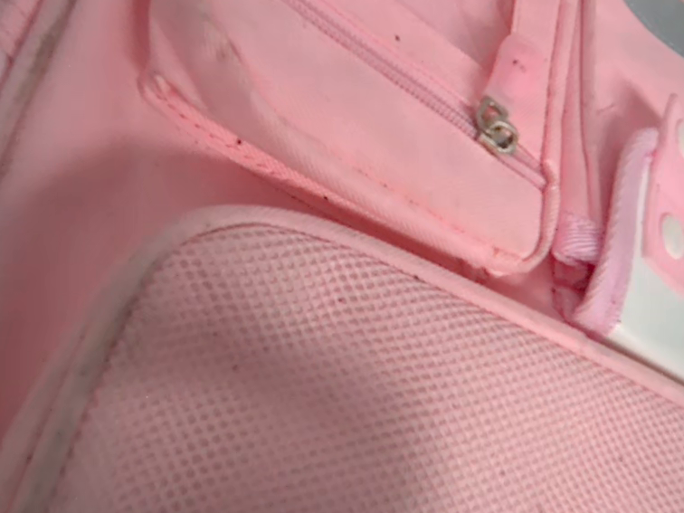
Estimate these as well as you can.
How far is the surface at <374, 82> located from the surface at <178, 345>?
69 millimetres
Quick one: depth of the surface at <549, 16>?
182 millimetres
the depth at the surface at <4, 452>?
88 millimetres
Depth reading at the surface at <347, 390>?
109 millimetres
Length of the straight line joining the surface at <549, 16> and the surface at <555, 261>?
69 millimetres
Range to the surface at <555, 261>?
176 millimetres
